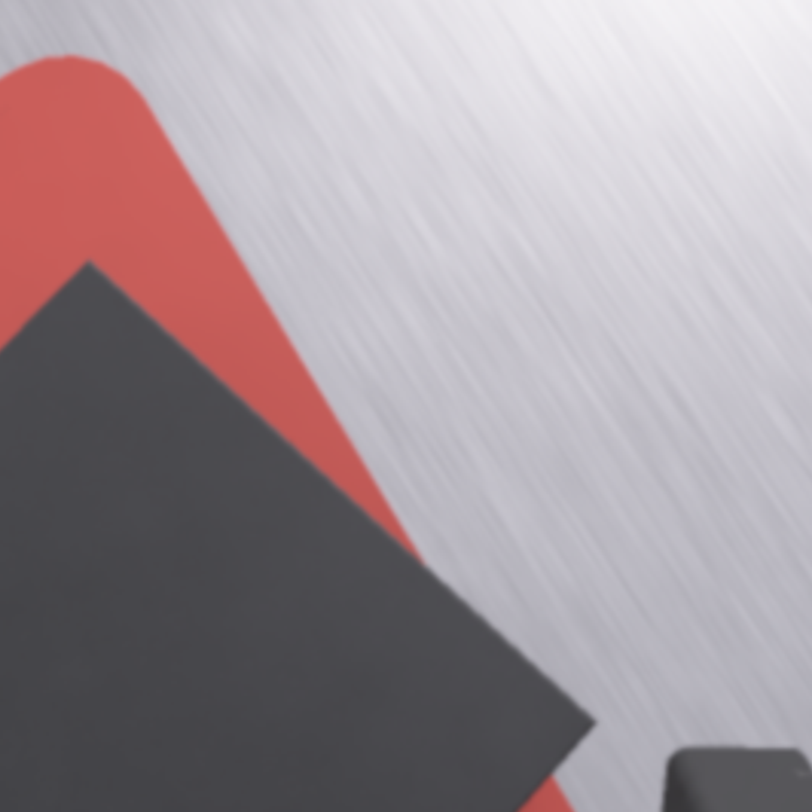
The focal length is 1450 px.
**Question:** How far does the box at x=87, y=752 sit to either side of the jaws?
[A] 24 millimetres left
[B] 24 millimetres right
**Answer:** [A] 24 millimetres left

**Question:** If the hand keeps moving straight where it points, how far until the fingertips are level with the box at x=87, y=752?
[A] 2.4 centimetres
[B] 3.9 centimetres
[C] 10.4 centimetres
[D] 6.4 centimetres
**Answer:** [D] 6.4 centimetres

